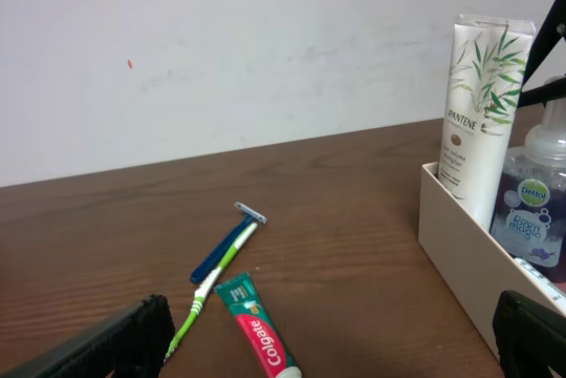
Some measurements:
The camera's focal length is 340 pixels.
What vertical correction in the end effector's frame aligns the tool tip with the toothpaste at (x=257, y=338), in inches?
down: 5.7
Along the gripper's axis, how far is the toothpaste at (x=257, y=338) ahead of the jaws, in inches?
4.5
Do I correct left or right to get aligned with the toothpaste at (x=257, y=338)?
left
